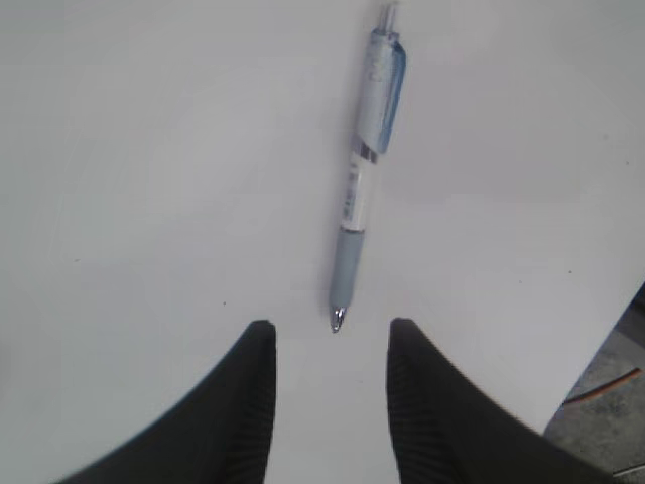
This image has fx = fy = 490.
Query: Before grasping the pen seen at 384,70, should you move the gripper right?
Result: Yes.
Query: Measured only along the gripper's pointing direction, how far away from the fingertips is the pen seen at 384,70? Reply in plain English.
Result: Estimated 4.2 in.
